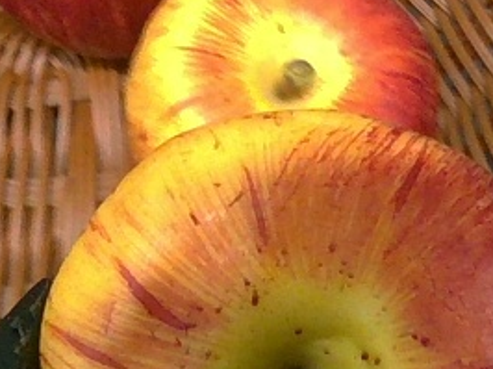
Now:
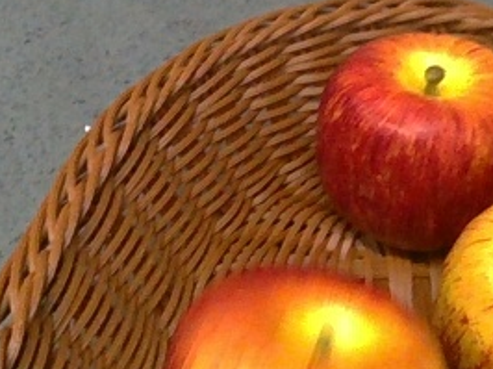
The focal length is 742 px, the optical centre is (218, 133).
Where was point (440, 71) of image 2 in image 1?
out of view
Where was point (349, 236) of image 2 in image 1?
[41, 52]
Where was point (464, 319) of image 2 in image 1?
[142, 135]
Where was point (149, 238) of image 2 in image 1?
out of view
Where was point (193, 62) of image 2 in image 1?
out of view
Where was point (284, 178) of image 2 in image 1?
out of view
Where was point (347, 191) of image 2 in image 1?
out of view
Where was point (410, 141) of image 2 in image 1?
out of view
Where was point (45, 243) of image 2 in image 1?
out of view
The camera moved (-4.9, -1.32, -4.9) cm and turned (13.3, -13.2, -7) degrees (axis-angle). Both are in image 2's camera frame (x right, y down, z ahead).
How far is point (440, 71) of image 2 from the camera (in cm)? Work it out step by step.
In image 1: out of view, so can't triangulate
Depth by eye ~ 23.9 cm
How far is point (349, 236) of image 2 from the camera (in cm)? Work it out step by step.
In image 1: (41, 52)
Lens distortion: small
Corrected for the turn = (41, 52) rotated by (-13.3, 13.2, 7) degrees = (216, 215)
Disparity in x = 216 - 349 = -133 px
Pixels from centre = 216 - 218 = -2 px
Depth = (focal length * move right - pixels from centre * move ahead) / disparity = (742 * (-4.9) - (-2) * (-4.9)) / (-133) = (-3635.8 - 9.8) / (-133) = -3645.6 / (-133) = 27.4 cm
